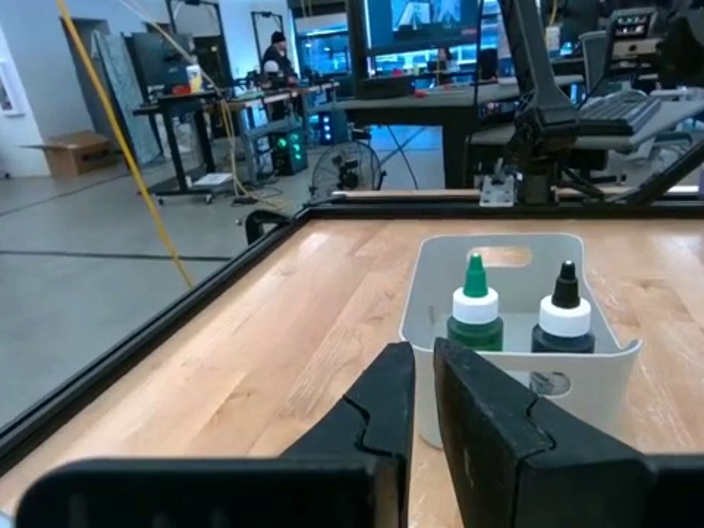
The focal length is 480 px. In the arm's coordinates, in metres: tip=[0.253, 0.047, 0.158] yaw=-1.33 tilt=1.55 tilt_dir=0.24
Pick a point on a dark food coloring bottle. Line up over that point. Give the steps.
Dark food coloring bottle: pixel (562, 336)
Spot straight below the gripper: below the picture
Error right in the picture: about 0.088 m
Error up in the picture: about 0.139 m
Picture right, in the arm's axes = (cos(yaw), sin(yaw)) = (cos(-1.33), sin(-1.33)) = (0.238, -0.971)
Picture up, in the arm's axes = (-sin(yaw), cos(yaw)) = (0.971, 0.238)
Move = error right * picture right + error up * picture up = 0.088 * (0.238, -0.971) + 0.139 * (0.971, 0.238) = (0.156, -0.052) m
Target = tip + move = (0.253, 0.047) + (0.156, -0.052) = (0.409, -0.005) m
Distance to move = sqrt(0.156^2 + (-0.052)^2) = 0.164 m
Lined up before the move (within 0.02 m)? 0.164 >= 0.02, so no
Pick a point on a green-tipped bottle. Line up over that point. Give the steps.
Green-tipped bottle: pixel (474, 324)
Spot straight below the gripper: below the picture
Error right in the picture: about 0.043 m
Error up in the picture: about 0.160 m
Picture right, in the arm's axes = (cos(yaw), sin(yaw)) = (cos(-1.33), sin(-1.33)) = (0.238, -0.971)
Picture up, in the arm's axes = (-sin(yaw), cos(yaw)) = (0.971, 0.238)
Move = error right * picture right + error up * picture up = 0.043 * (0.238, -0.971) + 0.160 * (0.971, 0.238) = (0.166, -0.004) m
Target = tip + move = (0.253, 0.047) + (0.166, -0.004) = (0.419, 0.043) m
Distance to move = sqrt(0.166^2 + (-0.004)^2) = 0.166 m
Lined up before the move (within 0.02 m)? 0.166 >= 0.02, so no
